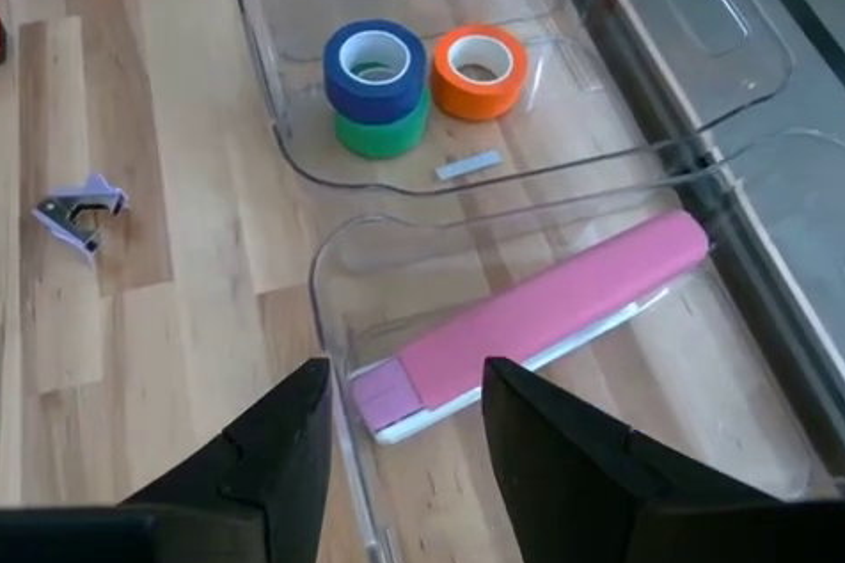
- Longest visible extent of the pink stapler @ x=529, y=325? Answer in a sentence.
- Lengthwise, the pink stapler @ x=529, y=325 comes in at around 17.6cm.
